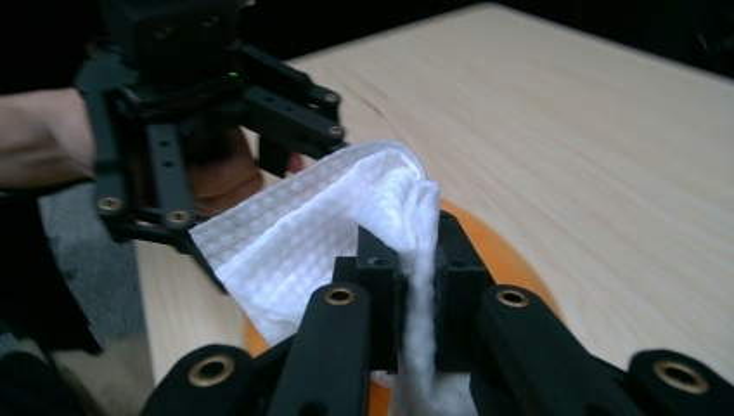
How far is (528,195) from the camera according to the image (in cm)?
30.2

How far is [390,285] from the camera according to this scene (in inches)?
2.92

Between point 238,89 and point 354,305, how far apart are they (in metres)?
0.131

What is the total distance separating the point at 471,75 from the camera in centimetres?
45.7

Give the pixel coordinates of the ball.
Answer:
[509, 260]

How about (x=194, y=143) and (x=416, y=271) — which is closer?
(x=416, y=271)

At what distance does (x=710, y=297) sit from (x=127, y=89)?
328 millimetres

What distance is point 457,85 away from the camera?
1.448ft

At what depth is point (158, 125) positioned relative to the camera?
0.147 m

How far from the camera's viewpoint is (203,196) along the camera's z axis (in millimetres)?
195

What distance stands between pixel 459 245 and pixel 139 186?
12.3cm

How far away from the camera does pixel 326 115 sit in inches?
7.03

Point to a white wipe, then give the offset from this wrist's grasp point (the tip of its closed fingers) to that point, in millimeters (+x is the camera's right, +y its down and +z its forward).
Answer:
[321, 234], offset (-22, -1, -6)

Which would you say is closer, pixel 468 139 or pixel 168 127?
pixel 168 127

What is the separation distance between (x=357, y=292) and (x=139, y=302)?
4.014 ft

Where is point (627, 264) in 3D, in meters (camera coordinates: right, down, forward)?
(0.174, 0.037, 0.247)

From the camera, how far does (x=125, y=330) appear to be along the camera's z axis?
1.018 metres

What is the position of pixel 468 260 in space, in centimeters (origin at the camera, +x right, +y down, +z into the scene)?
(2.1, 1.1, 7.7)

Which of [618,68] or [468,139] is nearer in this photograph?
[468,139]
